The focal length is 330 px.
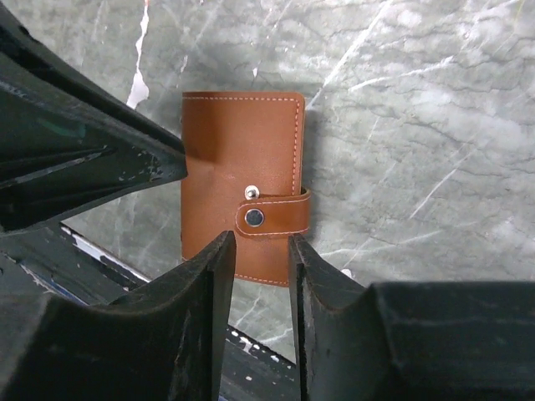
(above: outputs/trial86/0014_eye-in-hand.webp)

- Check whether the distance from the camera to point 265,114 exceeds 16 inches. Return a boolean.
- false
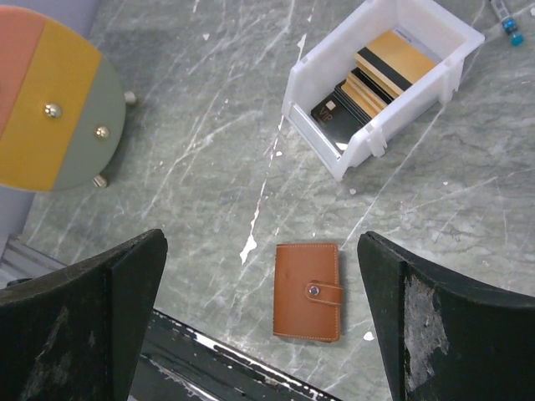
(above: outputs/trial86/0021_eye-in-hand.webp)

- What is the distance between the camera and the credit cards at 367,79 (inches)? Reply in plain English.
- The depth is 15.3 inches.
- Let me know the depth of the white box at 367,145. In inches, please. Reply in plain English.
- The white box at 367,145 sits about 13.2 inches away.
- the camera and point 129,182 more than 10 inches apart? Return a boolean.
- true
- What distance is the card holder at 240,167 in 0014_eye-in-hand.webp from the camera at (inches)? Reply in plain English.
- That's 6.9 inches.
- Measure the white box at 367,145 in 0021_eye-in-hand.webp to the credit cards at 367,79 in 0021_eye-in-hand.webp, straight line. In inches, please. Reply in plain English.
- approx 4.1 inches
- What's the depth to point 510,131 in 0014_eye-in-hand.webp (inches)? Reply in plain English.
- Its depth is about 5.6 inches.
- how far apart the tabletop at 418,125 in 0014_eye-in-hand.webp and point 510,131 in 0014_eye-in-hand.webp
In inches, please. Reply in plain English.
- My estimate is 1.5 inches.
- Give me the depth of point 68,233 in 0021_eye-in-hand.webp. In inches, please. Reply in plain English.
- Approximately 23.1 inches.
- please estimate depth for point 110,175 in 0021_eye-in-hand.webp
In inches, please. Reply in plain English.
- 22.4 inches, roughly.
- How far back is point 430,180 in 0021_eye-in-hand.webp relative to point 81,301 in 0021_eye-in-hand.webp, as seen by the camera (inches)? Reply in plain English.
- That's about 10.5 inches.
